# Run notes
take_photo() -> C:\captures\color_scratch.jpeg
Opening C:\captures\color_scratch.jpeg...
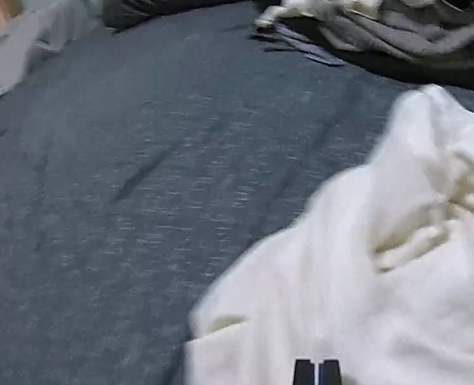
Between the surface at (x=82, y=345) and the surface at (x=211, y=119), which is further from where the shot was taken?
surface at (x=211, y=119)
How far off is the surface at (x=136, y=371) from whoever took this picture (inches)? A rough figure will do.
8
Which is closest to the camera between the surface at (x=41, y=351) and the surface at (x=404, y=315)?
surface at (x=404, y=315)
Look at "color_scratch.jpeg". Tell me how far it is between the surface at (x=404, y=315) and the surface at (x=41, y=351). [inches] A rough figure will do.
10
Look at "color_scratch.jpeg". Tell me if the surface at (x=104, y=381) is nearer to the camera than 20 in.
yes
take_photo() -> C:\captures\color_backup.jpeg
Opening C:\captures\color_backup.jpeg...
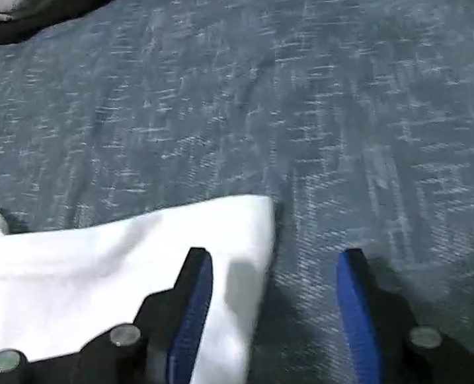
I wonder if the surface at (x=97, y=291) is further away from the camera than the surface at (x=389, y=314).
yes
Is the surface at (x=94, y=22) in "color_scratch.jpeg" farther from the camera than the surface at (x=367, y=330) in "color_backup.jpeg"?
yes
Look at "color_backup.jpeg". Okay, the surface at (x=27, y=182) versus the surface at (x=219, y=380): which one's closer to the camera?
surface at (x=219, y=380)
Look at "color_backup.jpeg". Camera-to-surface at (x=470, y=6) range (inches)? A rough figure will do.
6
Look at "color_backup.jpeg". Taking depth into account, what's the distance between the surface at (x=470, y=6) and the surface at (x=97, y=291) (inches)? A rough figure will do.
8
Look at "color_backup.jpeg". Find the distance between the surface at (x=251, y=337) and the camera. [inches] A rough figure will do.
5
